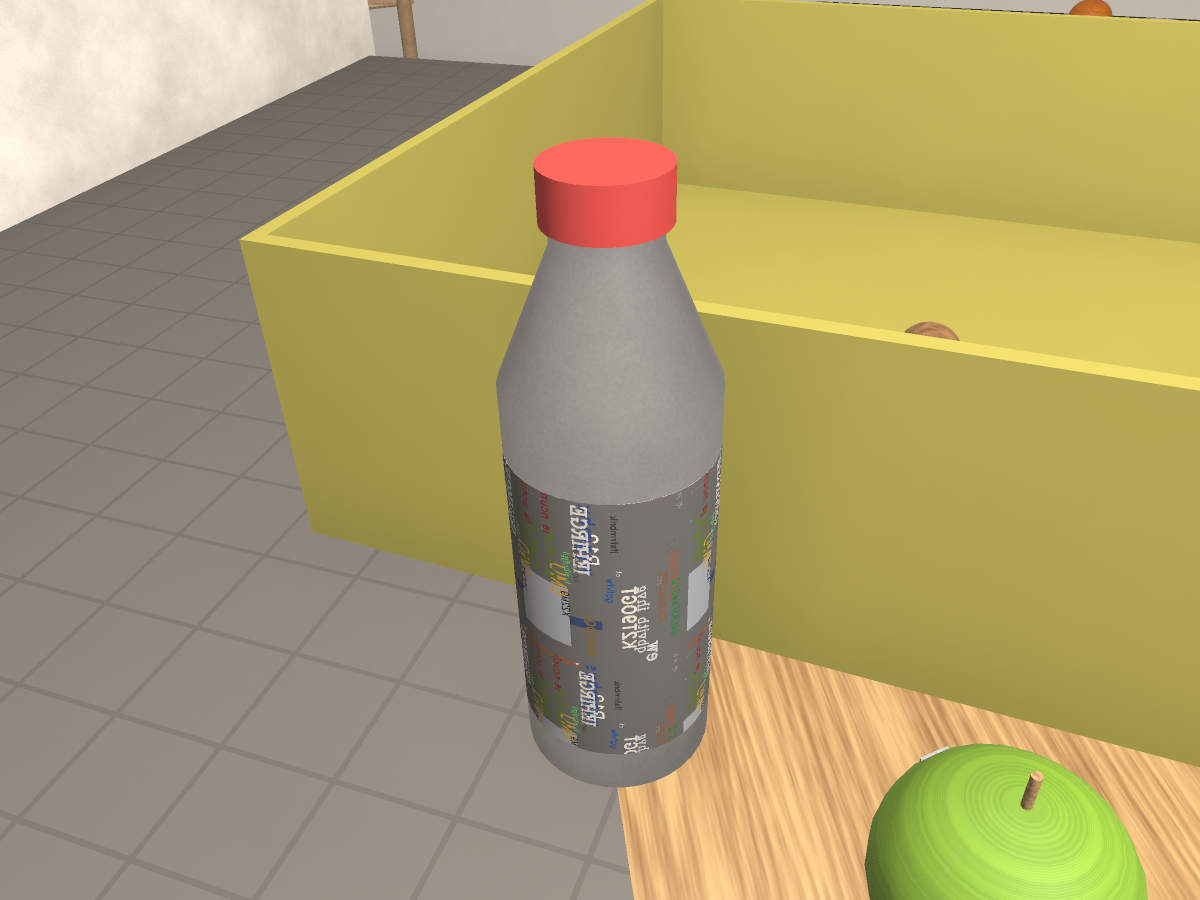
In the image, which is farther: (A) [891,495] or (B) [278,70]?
(B) [278,70]

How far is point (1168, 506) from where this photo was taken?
243 mm

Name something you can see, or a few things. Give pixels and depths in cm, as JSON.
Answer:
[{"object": "bottle", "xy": [612, 470], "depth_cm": 21.8}]

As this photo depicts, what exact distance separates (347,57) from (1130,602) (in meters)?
0.906

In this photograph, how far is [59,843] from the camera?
273 mm

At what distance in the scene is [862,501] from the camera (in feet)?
0.908

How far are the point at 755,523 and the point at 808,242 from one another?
0.332 meters

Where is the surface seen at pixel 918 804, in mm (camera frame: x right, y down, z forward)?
(71, 79, 221)

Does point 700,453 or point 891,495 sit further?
point 891,495

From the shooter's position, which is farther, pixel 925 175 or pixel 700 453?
pixel 925 175

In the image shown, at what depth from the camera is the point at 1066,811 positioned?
21.1cm

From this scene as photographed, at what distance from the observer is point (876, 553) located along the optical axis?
0.285m

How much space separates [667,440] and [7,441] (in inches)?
13.98

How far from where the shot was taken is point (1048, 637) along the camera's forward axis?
27.8cm

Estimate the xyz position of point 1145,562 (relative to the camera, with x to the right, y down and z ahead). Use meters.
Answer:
(0.140, 0.029, 0.254)

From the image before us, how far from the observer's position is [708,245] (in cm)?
58.5

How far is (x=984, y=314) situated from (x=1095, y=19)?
17.7 centimetres

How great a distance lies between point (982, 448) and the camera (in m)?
0.254
